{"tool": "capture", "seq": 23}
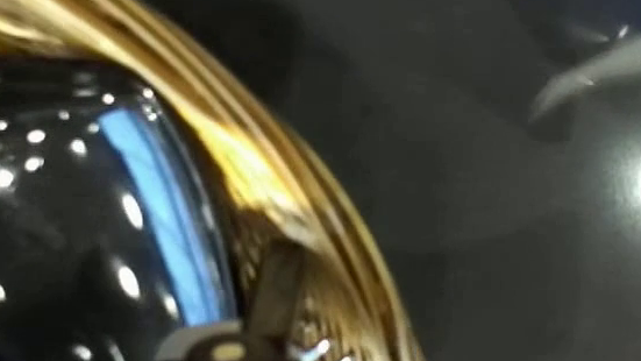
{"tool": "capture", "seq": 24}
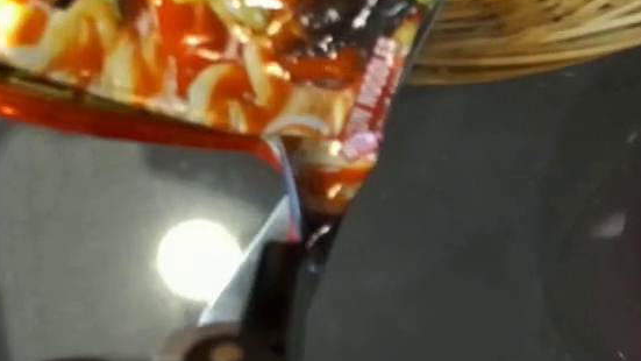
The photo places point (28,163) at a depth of 255 mm.
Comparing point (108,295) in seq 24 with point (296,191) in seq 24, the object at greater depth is point (108,295) in seq 24.
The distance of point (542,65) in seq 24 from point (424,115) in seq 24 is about 71 mm.
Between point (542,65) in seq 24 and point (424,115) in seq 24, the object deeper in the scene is point (424,115) in seq 24.
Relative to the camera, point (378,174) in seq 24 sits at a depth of 248 mm.
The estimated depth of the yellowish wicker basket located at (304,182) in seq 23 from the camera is 152 mm.
